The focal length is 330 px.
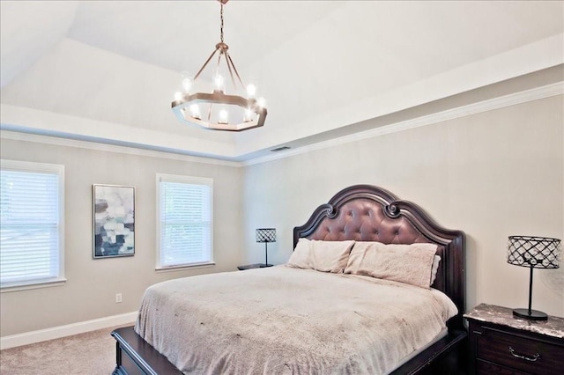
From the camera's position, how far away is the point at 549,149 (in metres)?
2.68

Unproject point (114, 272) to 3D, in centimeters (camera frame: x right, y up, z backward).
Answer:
(-228, -116, -454)

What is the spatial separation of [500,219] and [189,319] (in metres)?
2.67

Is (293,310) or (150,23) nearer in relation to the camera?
(293,310)

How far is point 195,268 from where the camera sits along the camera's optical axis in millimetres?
5312

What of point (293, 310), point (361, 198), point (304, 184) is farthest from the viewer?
point (304, 184)

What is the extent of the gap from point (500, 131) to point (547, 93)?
1.39ft

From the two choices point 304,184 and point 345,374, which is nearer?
point 345,374

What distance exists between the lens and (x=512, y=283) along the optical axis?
2.80m

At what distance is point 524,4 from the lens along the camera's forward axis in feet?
7.48

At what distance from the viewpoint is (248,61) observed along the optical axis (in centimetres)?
375

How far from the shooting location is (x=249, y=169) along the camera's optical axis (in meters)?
5.86

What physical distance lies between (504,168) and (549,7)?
1.25 metres

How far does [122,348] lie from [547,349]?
3.11 m

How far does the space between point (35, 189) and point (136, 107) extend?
5.05ft

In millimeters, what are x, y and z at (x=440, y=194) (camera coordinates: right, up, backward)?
(1574, -75, -3326)

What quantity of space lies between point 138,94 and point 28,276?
8.21 ft

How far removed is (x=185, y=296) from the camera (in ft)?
8.32

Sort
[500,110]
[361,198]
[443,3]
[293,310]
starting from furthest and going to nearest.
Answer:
[361,198], [500,110], [443,3], [293,310]

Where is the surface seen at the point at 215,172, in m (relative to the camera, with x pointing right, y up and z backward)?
(-1.13, 0.25, -5.69)

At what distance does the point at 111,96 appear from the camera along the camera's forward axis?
399cm

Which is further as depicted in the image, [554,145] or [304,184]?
[304,184]

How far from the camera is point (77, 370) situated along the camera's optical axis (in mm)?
3166
